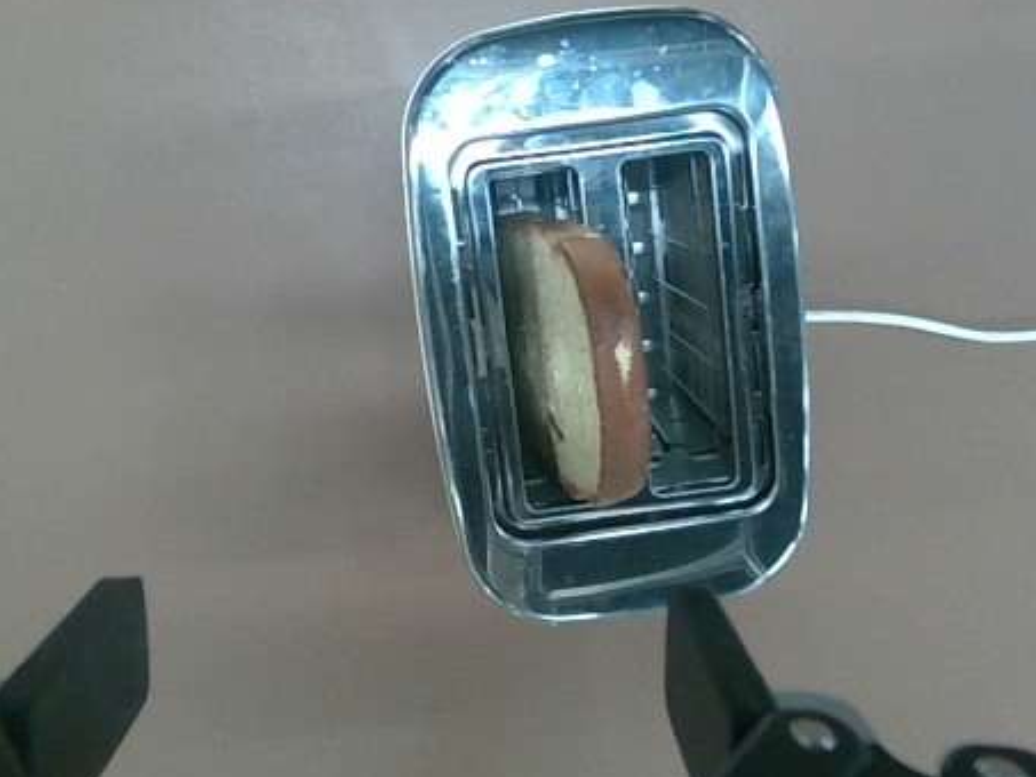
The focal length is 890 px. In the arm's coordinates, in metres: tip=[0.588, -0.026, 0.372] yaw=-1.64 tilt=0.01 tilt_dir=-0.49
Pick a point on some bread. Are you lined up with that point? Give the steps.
Bread: at (572, 323)
Where the gripper would land: (442, 376)
Error right in the picture: about 0.048 m
Error up in the picture: about 0.026 m
Picture right, in the arm's axes = (cos(yaw), sin(yaw)) = (cos(-1.64), sin(-1.64)) = (-0.069, -0.998)
Picture up, in the arm's axes = (-sin(yaw), cos(yaw)) = (0.998, -0.069)
Move = error right * picture right + error up * picture up = 0.048 * (-0.069, -0.998) + 0.026 * (0.998, -0.069) = (0.023, -0.050) m
New position = tip + move = (0.588, -0.026) + (0.023, -0.050) = (0.611, -0.076) m
Distance to move = sqrt(0.023^2 + (-0.050)^2) = 0.055 m
Lined up (within 0.02 m)? 0.055 >= 0.02, so no
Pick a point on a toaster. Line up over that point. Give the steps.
Toaster: at (623, 119)
Where the gripper would land: (442, 376)
Error right in the picture: about 0.072 m
Error up in the picture: about 0.101 m
Picture right, in the arm's axes = (cos(yaw), sin(yaw)) = (cos(-1.64), sin(-1.64)) = (-0.069, -0.998)
Picture up, in the arm's axes = (-sin(yaw), cos(yaw)) = (0.998, -0.069)
Move = error right * picture right + error up * picture up = 0.072 * (-0.069, -0.998) + 0.101 * (0.998, -0.069) = (0.096, -0.079) m
New position = tip + move = (0.588, -0.026) + (0.096, -0.079) = (0.684, -0.105) m
Distance to move = sqrt(0.096^2 + (-0.079)^2) = 0.124 m
Lined up before moving (within 0.02 m)? 0.124 >= 0.02, so no
